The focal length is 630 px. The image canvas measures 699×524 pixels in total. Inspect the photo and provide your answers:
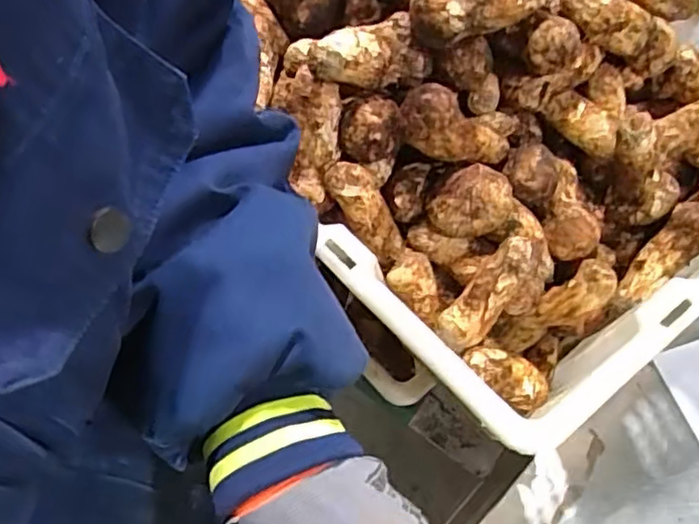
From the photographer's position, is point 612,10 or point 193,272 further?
point 612,10

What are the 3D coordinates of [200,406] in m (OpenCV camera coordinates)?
(-0.057, 0.055, 0.244)

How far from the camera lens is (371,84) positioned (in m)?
0.394

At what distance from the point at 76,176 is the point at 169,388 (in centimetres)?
10.3

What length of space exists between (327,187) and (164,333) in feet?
0.605

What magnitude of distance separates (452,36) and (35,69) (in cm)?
25.8

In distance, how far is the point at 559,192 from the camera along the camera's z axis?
0.430 metres

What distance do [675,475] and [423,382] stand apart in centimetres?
20.6

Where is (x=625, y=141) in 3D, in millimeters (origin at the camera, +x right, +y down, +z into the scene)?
(169, -74, 384)

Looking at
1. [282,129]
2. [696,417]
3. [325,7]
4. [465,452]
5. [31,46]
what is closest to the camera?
[31,46]

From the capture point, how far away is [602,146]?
42.2cm

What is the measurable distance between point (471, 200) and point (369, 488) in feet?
0.650

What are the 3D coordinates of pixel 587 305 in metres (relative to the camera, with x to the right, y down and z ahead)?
(0.156, 0.028, 0.411)

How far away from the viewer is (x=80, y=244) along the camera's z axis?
0.186 m

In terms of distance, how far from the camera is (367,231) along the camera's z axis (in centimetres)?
42.3

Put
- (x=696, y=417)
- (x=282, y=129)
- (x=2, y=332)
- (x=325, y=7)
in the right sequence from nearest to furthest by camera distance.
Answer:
(x=2, y=332)
(x=282, y=129)
(x=325, y=7)
(x=696, y=417)

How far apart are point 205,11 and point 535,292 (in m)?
0.257

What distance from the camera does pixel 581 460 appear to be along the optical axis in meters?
0.498

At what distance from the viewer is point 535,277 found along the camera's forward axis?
0.397m

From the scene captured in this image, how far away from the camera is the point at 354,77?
0.381 meters

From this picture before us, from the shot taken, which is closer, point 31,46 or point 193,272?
point 31,46

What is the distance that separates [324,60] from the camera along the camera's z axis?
0.365 metres

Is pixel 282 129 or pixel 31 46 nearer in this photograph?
pixel 31 46
